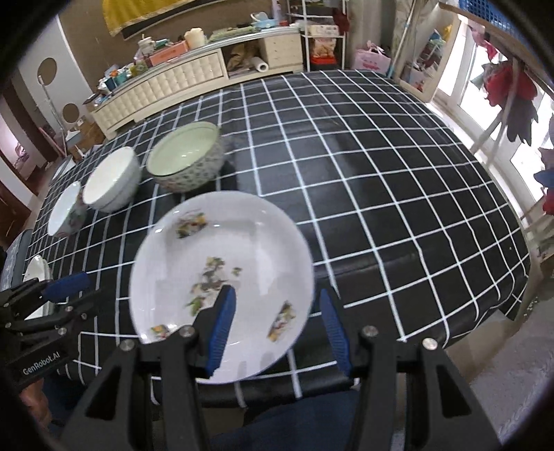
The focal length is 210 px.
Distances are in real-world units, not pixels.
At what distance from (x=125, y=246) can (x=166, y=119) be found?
1.051 feet

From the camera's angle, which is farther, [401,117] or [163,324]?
[401,117]

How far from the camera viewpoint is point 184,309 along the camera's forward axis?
7.29 inches

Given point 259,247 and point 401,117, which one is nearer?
point 259,247

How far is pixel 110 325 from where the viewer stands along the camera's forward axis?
18.6 centimetres

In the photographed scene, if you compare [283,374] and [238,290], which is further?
[238,290]

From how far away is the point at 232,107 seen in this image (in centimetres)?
35.9

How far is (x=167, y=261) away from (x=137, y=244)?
7.3 centimetres

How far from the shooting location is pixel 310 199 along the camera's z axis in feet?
0.770

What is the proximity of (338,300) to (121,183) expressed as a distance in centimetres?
29.4

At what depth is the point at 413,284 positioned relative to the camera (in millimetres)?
175

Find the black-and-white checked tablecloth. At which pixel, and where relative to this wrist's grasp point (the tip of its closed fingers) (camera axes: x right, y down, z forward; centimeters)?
(398, 194), offset (14.6, -8.6, 9.5)

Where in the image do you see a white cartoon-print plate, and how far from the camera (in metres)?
[225, 278], 0.196 metres

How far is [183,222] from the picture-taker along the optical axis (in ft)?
0.699

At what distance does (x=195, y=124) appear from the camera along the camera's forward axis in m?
0.250

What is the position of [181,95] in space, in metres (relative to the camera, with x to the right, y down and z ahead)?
(-0.734, -1.058, 1.224)

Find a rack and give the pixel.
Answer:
[512,94]

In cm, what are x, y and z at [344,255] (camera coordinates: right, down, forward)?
(6.5, 2.0, 20.0)

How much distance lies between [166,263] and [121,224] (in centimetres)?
13.6

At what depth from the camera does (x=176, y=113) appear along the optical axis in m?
0.391
